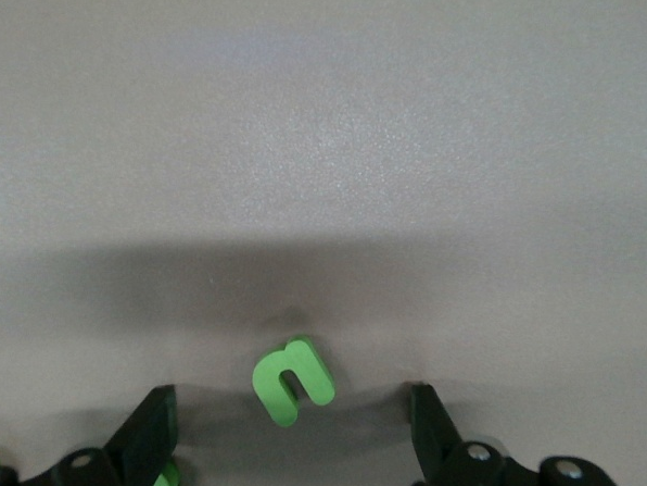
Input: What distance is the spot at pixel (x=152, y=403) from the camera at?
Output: About 13.5 centimeters
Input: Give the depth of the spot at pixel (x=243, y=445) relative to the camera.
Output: About 14.5 centimeters
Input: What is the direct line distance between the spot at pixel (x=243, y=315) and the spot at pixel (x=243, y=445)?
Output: About 4.5 centimeters
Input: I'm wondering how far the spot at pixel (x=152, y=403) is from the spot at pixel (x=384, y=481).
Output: About 8.4 centimeters
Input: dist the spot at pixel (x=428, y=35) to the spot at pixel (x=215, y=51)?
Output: About 7.0 centimeters
